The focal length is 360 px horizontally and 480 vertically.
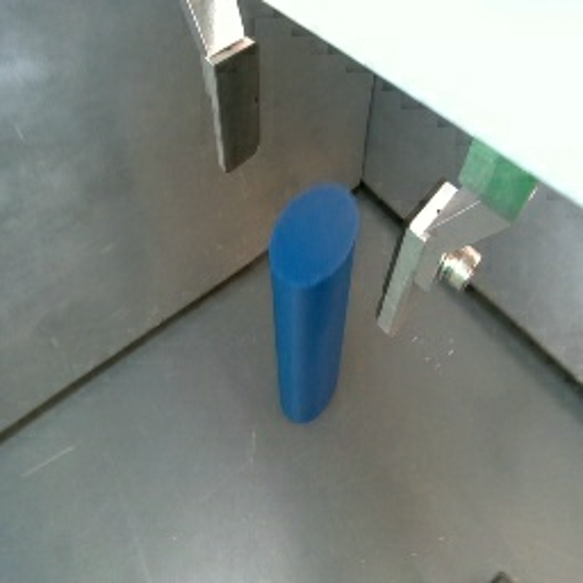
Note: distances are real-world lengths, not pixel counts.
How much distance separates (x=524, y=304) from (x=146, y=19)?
0.964ft

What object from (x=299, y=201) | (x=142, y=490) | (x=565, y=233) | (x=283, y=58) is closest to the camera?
(x=299, y=201)

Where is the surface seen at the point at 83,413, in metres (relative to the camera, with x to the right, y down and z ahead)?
(-0.131, 0.058, 0.231)

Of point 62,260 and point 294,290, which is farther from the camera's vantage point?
point 62,260

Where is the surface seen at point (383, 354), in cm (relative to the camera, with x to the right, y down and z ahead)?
(6.8, 3.1, 24.4)

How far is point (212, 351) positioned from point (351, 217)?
0.131 meters

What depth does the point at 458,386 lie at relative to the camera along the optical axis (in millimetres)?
231

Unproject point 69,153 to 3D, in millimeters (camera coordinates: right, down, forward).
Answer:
(-138, -67, 226)

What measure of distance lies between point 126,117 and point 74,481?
0.177 meters

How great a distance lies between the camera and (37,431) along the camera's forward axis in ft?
0.740

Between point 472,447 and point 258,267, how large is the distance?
175 millimetres

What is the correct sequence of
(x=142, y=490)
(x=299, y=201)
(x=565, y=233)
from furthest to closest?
(x=565, y=233) > (x=142, y=490) > (x=299, y=201)

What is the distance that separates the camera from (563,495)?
0.196m

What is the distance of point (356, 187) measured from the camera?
328 millimetres

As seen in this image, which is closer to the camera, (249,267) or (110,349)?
(110,349)

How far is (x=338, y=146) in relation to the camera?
0.310 m

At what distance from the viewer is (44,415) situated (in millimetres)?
230

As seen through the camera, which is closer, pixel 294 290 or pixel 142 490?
pixel 294 290

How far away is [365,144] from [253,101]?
225 millimetres

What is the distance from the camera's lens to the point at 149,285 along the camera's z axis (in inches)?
9.81

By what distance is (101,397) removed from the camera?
0.236 m

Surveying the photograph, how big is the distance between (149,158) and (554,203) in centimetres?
27.3

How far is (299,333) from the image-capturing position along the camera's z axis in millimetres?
164
